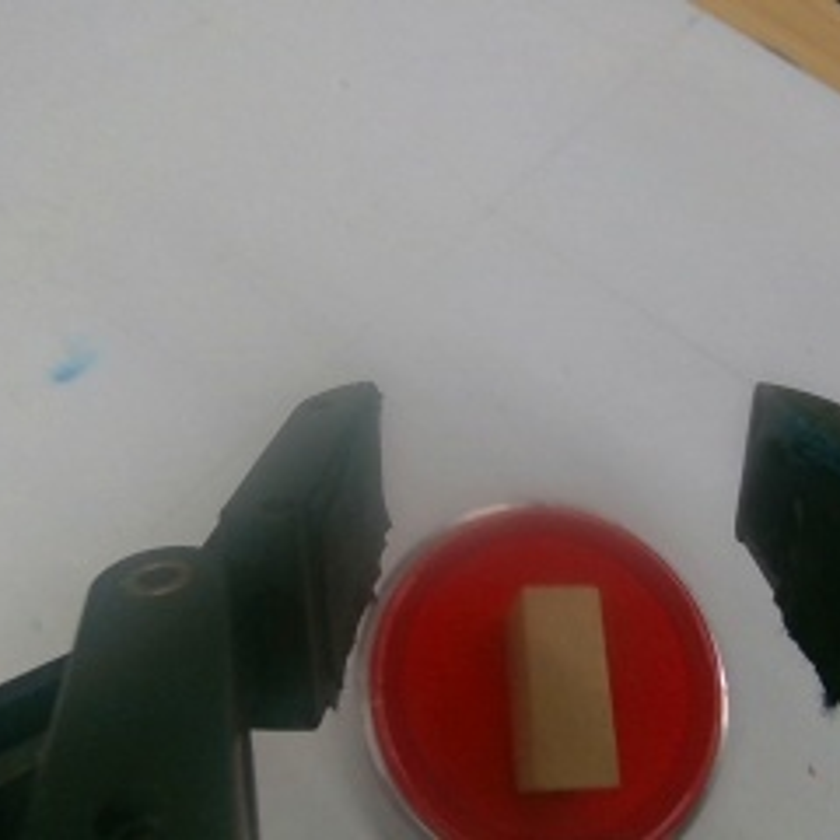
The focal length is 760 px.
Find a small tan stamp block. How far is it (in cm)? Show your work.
Position in the image: (565, 687)
Endpoints: (554, 587), (568, 790)
Size in pixels = √((568 − 554)² + (790 − 587)²) = 203 px
True size ≈ 3.5 cm
Depth = focal length × true size ÷ size in pixels = 760 × 3.5 ÷ 203 = 13.1 cm
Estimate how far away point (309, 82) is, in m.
0.25
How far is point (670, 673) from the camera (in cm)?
16.5
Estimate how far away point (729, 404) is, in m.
0.22
